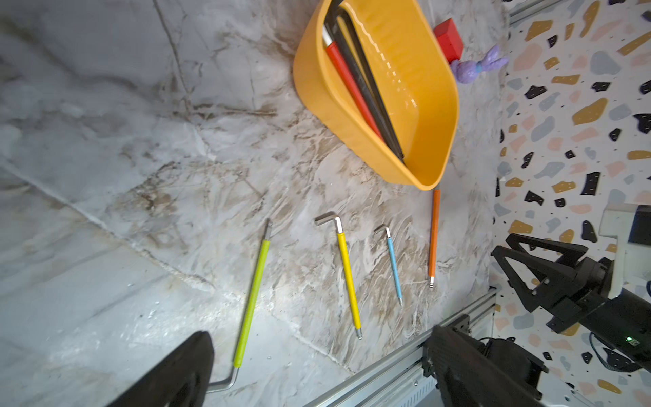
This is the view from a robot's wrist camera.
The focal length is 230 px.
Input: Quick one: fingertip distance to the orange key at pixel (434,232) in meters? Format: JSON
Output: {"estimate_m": 0.401}
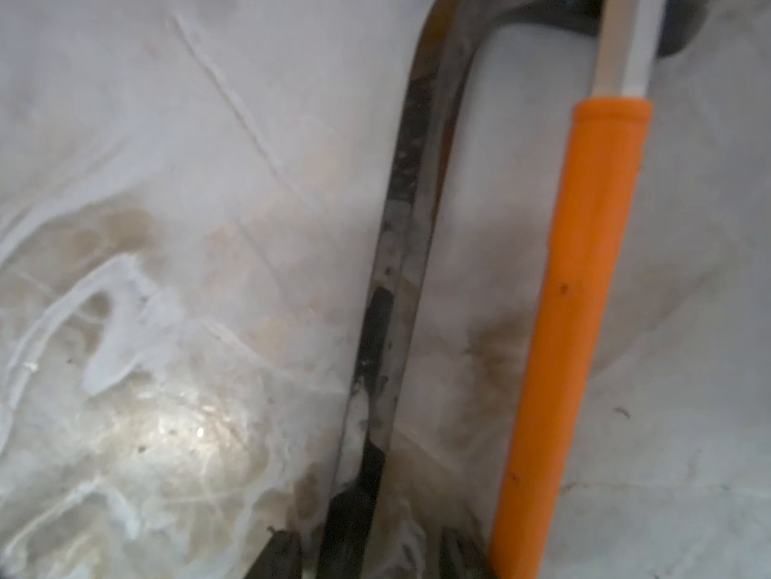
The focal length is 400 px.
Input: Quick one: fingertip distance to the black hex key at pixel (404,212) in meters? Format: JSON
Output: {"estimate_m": 0.072}
